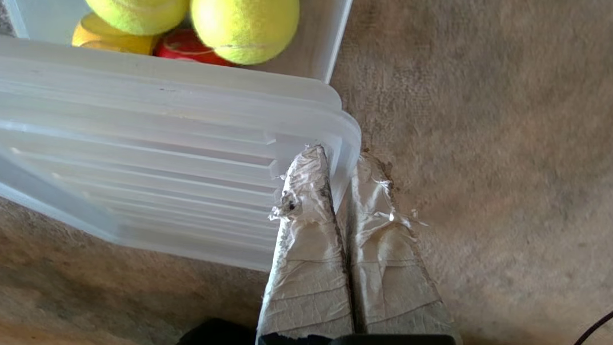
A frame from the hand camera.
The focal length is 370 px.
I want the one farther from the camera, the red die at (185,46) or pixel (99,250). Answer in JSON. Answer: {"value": "pixel (99,250)"}
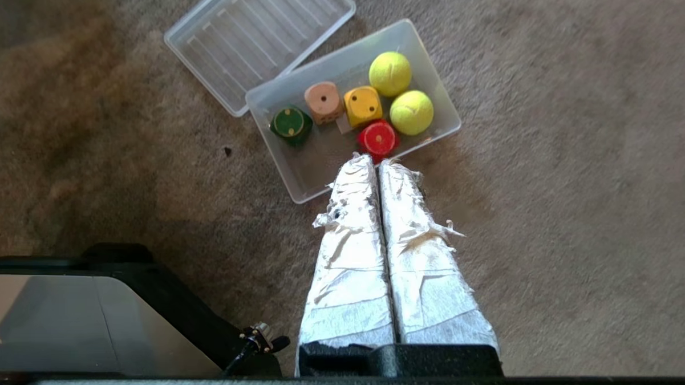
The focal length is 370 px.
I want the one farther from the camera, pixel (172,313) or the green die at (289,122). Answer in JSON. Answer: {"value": "green die at (289,122)"}
